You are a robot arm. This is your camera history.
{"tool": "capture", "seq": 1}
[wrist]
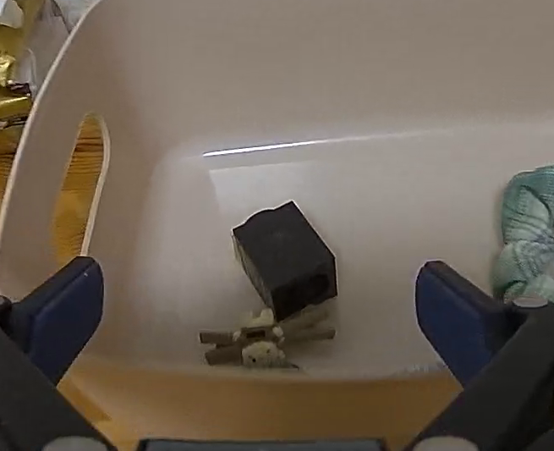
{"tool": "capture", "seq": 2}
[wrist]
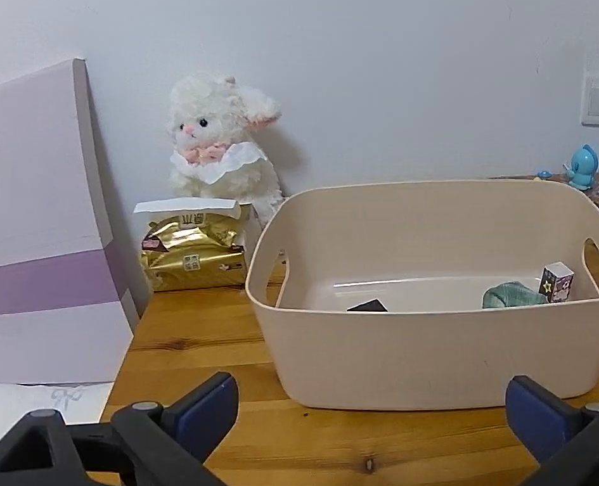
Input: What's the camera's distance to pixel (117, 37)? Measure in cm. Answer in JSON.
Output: {"answer_cm": 63.0}
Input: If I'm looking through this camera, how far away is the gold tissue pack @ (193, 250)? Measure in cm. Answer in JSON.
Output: {"answer_cm": 54.6}
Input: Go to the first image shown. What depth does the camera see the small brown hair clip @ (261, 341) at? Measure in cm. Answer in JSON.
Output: {"answer_cm": 26.9}
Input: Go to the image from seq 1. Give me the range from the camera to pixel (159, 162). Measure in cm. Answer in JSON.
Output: {"answer_cm": 33.8}
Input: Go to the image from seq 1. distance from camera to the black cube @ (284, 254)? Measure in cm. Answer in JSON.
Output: {"answer_cm": 27.5}
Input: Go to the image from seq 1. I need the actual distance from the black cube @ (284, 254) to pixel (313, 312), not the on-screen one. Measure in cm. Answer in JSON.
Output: {"answer_cm": 3.1}
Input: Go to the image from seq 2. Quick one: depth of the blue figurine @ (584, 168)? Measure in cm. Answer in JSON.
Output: {"answer_cm": 62.4}
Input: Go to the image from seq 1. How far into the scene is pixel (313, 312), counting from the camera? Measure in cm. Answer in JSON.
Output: {"answer_cm": 28.3}
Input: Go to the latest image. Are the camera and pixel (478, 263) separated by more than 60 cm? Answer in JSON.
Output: {"answer": false}
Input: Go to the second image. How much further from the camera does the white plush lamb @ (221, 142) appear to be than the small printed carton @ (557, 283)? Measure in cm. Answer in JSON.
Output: {"answer_cm": 21.0}
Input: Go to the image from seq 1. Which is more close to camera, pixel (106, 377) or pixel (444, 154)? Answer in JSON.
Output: {"answer": "pixel (106, 377)"}
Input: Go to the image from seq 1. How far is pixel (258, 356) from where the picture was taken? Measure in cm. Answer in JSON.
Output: {"answer_cm": 26.6}
